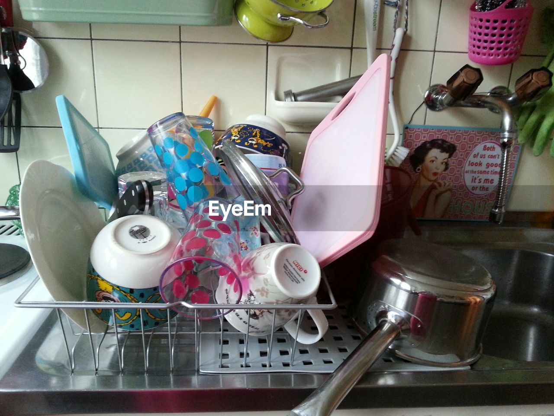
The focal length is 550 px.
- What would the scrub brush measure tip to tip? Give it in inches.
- 9.0 in
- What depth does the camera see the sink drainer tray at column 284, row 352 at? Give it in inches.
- 26.4 in
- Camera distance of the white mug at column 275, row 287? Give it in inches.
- 23.1 in
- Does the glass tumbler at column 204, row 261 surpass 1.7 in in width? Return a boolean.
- True
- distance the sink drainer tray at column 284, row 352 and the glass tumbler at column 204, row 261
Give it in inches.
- 6.4 in
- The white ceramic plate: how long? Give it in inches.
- 8.1 in
